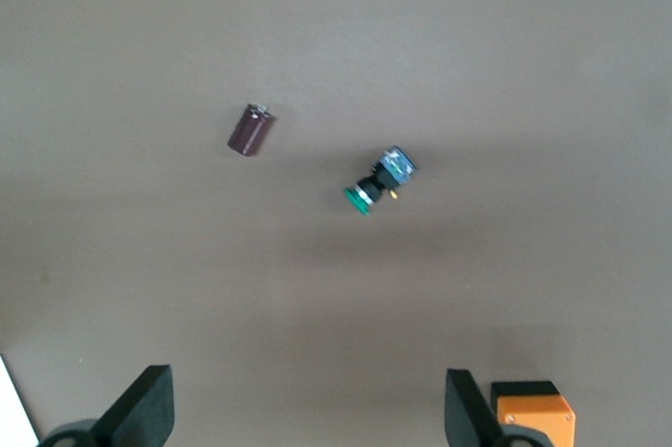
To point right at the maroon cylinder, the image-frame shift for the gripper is up.
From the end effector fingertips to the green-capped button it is 0.358 m.
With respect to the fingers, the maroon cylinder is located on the left.
